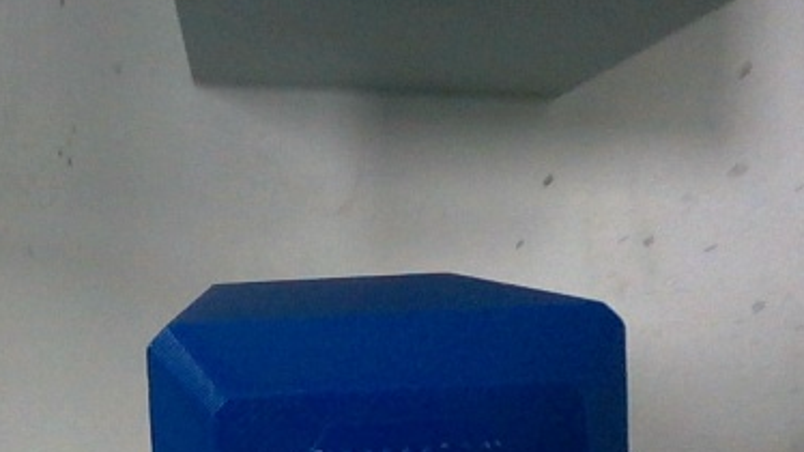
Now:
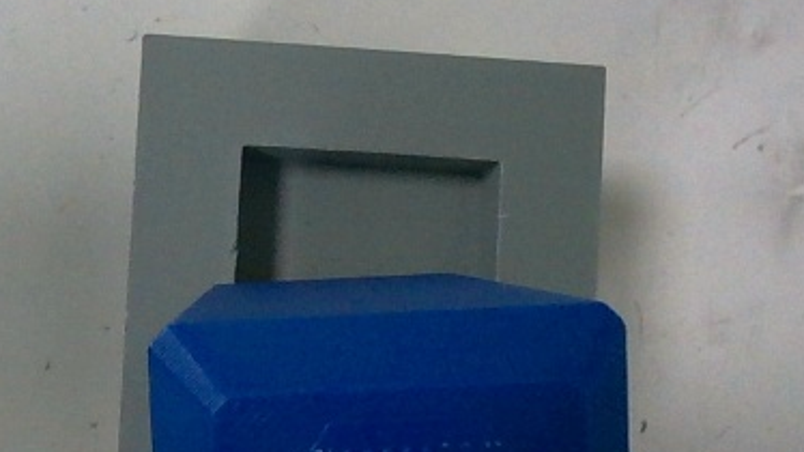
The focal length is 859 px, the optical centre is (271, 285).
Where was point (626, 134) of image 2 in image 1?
out of view
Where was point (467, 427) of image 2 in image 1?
on the gripper
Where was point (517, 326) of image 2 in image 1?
on the gripper
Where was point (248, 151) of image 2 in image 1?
out of view
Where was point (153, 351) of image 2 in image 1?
on the gripper
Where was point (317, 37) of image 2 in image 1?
out of view
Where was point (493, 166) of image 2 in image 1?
out of view
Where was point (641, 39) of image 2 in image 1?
out of view
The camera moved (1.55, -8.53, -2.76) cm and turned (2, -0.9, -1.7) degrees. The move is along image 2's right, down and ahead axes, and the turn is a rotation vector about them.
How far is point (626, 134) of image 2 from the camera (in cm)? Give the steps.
Match in image 1: out of view, so can't triangulate
Depth by eye ≈ 24.7 cm
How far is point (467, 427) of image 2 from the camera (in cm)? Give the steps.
Match in image 1: it moves with the camera, so can't triangulate
Depth by eye ≈ 7.4 cm
